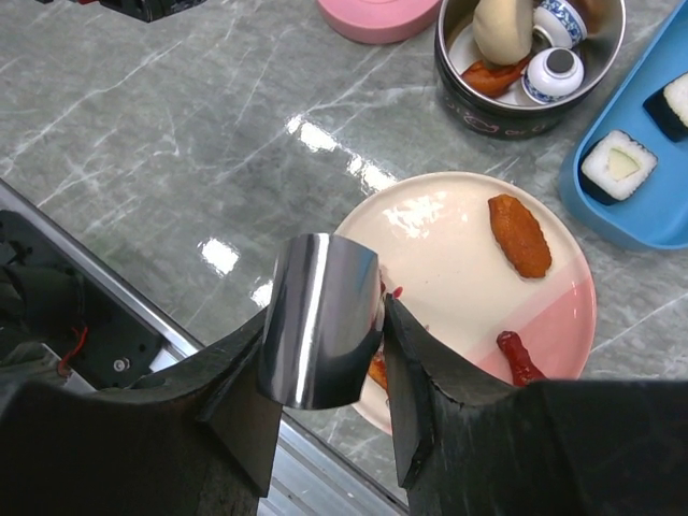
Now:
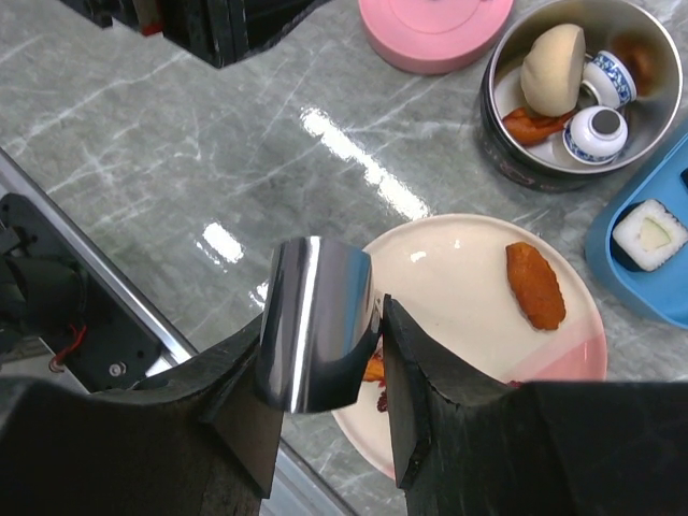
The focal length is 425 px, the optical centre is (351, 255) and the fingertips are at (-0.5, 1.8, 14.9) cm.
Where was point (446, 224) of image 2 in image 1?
[426, 184]
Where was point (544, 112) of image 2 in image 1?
[501, 61]
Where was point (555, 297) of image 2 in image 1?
[539, 245]
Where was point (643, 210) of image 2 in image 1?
[608, 141]
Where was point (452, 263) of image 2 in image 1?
[436, 222]
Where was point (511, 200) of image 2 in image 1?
[481, 152]
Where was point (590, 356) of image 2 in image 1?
[580, 301]
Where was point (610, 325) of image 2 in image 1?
[593, 260]
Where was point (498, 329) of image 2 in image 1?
[486, 281]
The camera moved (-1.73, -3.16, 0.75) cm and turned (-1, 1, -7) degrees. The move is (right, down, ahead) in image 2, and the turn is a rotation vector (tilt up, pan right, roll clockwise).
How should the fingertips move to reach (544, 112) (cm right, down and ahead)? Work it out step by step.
In image 1: (501, 61)
Lens distortion: small
Corrected for the turn = (501, 61) rotated by (1, -1, 7) degrees = (517, 73)
Parallax in y = 73 - 112 = -39 px
Pixels from centre = 73 - 255 = -182 px
Depth = (focal length × move down - pixels from centre × move ahead) / parallax = (425 × (-3.16) - (-182) × 0.75) / (-39) = (-1343 - (-136.5)) / (-39) = -1206.5 / (-39) = 30.9 cm
Right of the camera ≈ 14.1 cm
Down from the camera ≈ -10.5 cm
From the fingertips = (right, down, depth) - fingertips = (14.1, -10.5, 30.9) - (-0.5, 1.8, 14.9) = (14.6, -12.3, 16.0) cm
Would closing now pinch that exact spot? no
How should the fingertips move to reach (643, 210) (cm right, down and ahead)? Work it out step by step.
In image 1: (608, 141)
Lens distortion: small
Corrected for the turn = (608, 141) rotated by (1, -1, 7) degrees = (611, 166)
Parallax in y = 166 - 210 = -44 px
Pixels from centre = 166 - 255 = -89 px
Depth = (focal length × move down - pixels from centre × move ahead) / parallax = (425 × (-3.16) - (-89) × 0.75) / (-44) = (-1343 - (-66.75)) / (-44) = -1276.25 / (-44) = 29.0 cm
Right of the camera ≈ 20.2 cm
Down from the camera ≈ -3.1 cm
From the fingertips = (right, down, depth) - fingertips = (20.2, -3.1, 29.0) - (-0.5, 1.8, 14.9) = (20.7, -4.9, 14.1) cm
Would closing now pinch that exact spot? no
